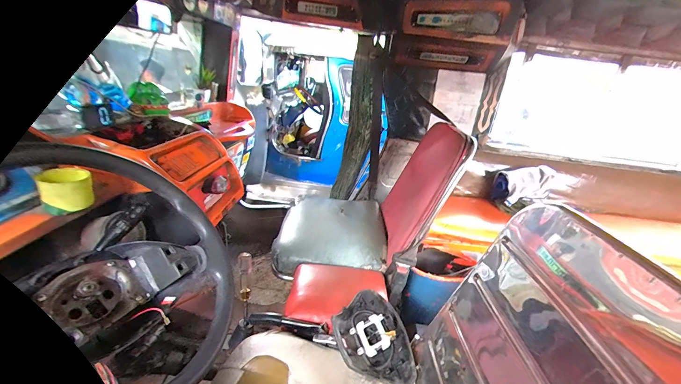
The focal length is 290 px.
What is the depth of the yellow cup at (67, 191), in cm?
46.8
